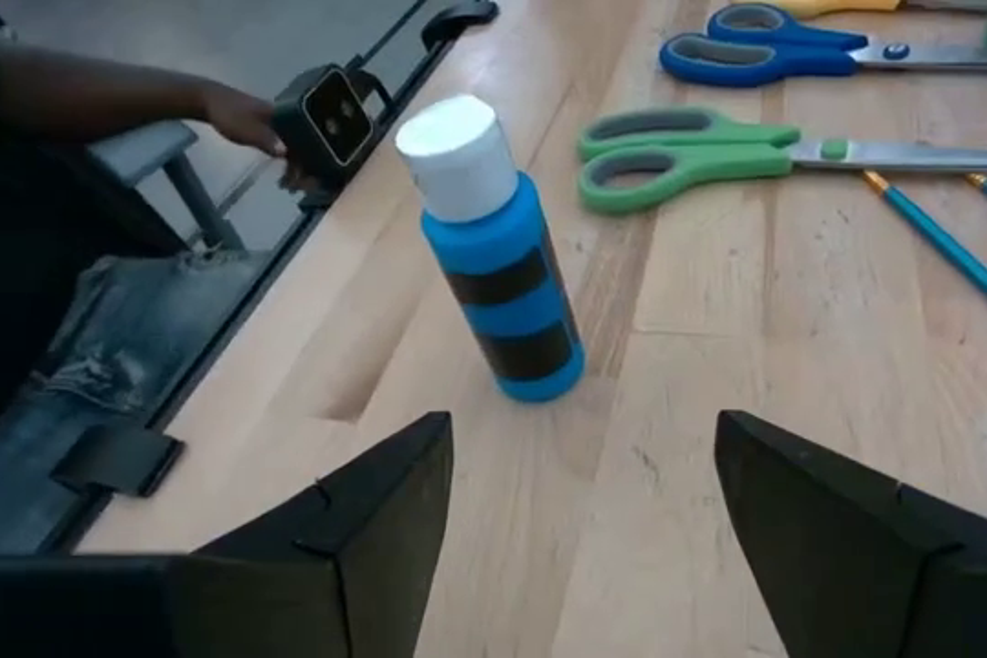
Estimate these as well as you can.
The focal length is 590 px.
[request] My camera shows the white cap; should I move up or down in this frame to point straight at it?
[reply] Up
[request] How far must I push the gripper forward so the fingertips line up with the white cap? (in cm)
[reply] 5.5 centimetres
